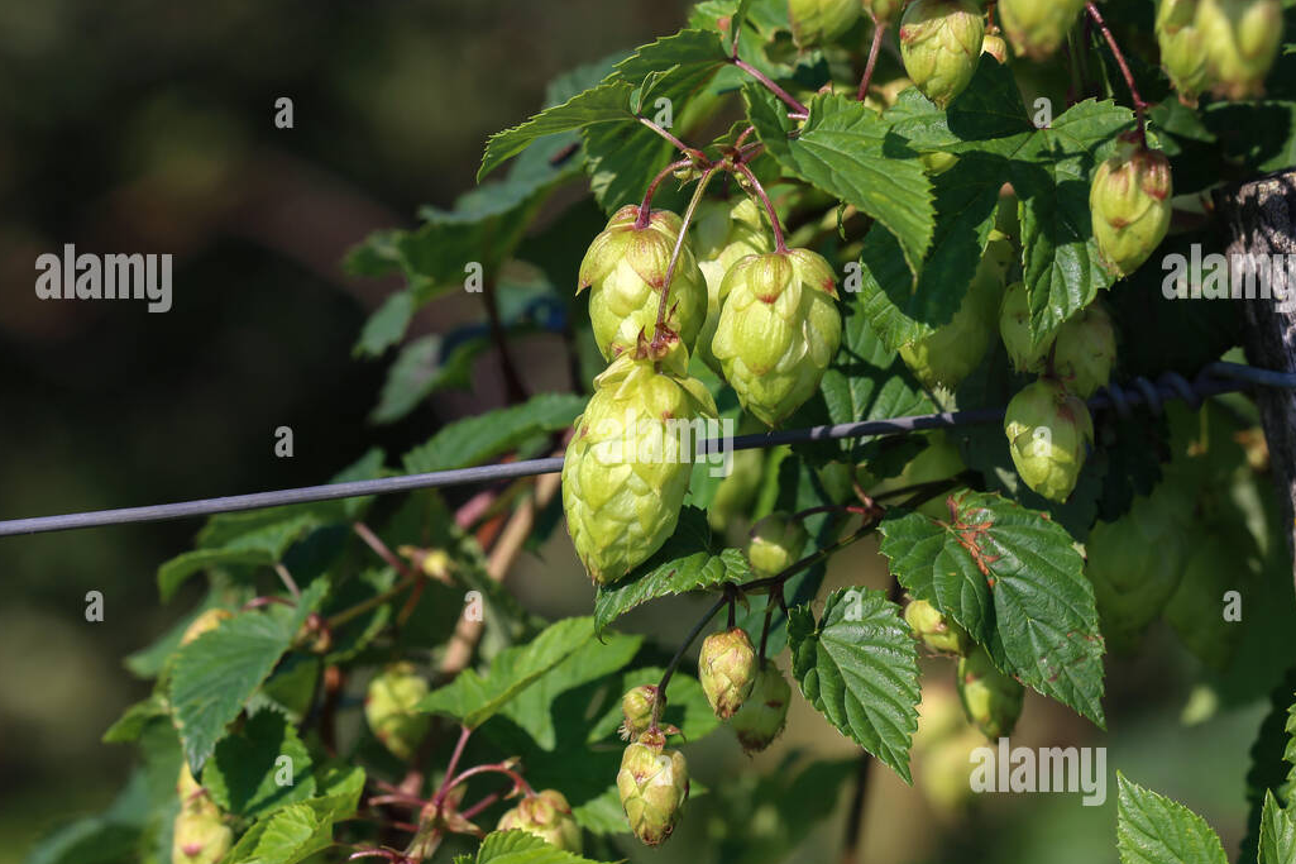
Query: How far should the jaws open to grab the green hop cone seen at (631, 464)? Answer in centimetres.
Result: 2 cm
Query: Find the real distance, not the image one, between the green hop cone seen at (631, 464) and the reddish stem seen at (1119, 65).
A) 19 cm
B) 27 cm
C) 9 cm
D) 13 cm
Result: D
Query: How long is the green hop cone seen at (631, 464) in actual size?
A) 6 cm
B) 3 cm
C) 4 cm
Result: C
